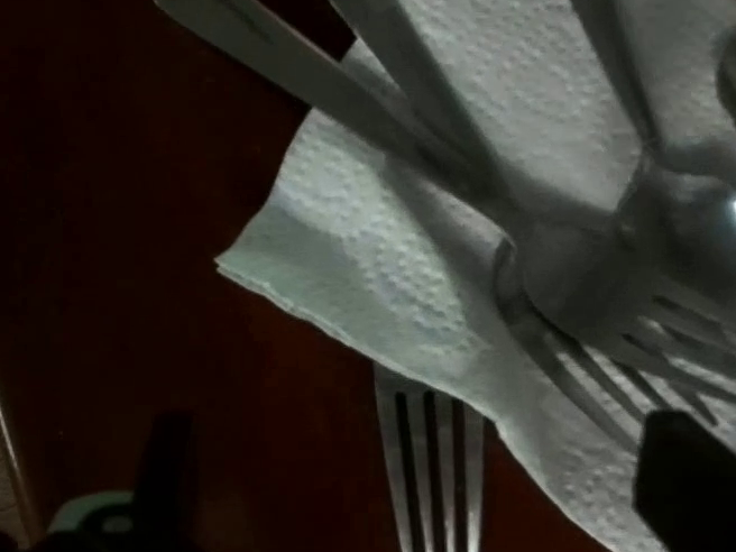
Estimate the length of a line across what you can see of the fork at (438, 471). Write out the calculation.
Physical size ≈ 2.4 cm
Edge pixels: (388, 477), (483, 467)
Size in the image = √((483 − 388)² + (477 − 467)²) = 96 px
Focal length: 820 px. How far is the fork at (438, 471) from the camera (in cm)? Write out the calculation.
Depth = focal length × physical size ÷ size in the image = 820 × 2.4 ÷ 96 = 20.5 cm
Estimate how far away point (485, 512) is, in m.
0.211
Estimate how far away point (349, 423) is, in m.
0.216
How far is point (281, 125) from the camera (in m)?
0.226
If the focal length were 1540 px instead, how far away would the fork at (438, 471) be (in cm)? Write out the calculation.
Depth = focal length × physical size ÷ size in the image = 1540 × 2.4 ÷ 96 = 38.5 cm
